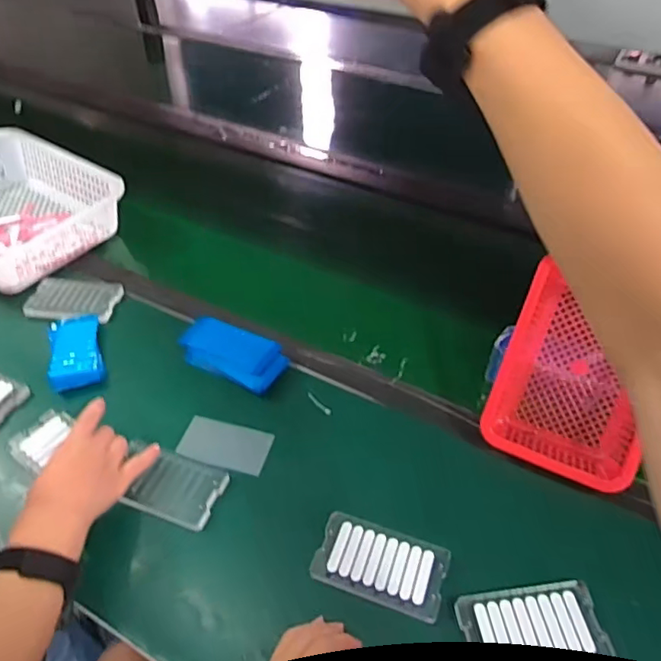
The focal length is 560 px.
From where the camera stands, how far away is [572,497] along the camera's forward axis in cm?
56.3

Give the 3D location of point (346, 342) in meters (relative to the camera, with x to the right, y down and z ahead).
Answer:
(0.022, 0.016, 0.746)

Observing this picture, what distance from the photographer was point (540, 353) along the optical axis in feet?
2.118

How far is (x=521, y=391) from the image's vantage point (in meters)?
0.654

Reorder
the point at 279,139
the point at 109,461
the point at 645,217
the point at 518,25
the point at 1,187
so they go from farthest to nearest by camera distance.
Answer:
the point at 279,139
the point at 1,187
the point at 109,461
the point at 518,25
the point at 645,217

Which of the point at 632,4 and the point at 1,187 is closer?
the point at 1,187

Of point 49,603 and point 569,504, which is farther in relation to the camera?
point 569,504

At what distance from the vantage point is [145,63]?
5.237 ft

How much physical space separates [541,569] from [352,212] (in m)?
0.621

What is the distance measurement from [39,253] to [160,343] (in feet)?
0.728

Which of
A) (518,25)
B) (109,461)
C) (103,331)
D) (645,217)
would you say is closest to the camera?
(645,217)

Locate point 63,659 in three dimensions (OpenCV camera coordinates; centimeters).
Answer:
(-34.2, 42.1, 72.2)

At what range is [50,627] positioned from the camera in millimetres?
441

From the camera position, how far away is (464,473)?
2.051ft

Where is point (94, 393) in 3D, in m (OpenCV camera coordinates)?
(-0.283, 0.076, 0.677)

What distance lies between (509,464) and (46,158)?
83.2 centimetres

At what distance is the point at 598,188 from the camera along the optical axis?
0.268m

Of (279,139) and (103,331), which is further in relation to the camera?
(279,139)

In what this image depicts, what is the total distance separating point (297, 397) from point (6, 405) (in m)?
0.337

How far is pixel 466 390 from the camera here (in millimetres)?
690

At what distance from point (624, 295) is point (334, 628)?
0.375 m

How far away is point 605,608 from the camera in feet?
1.771

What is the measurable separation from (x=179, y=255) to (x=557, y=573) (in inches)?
29.98
